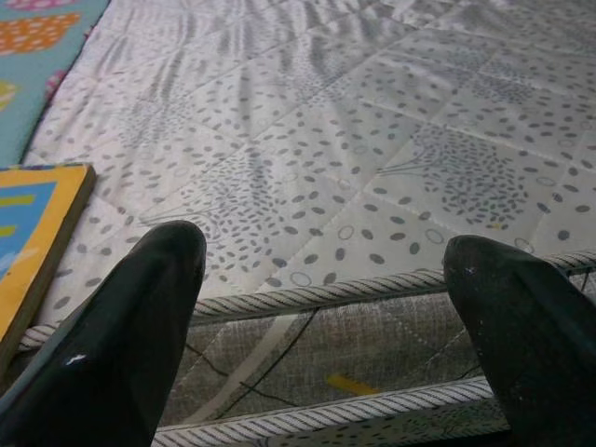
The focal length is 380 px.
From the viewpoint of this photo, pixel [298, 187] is 25 cm away.
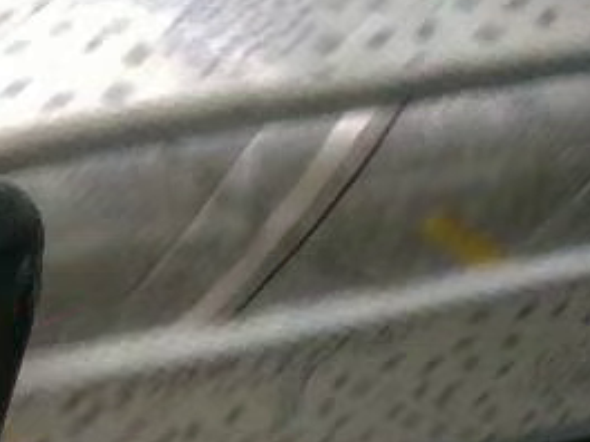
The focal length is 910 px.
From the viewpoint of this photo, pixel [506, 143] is 29 cm away.
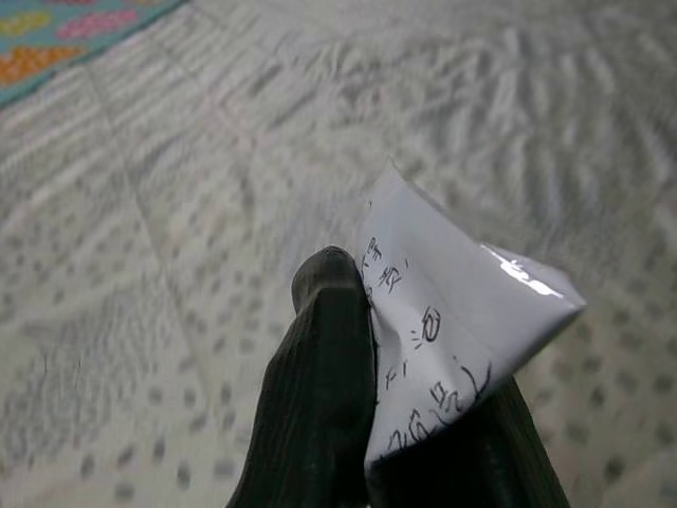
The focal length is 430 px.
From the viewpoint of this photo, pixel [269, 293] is 24 cm away.
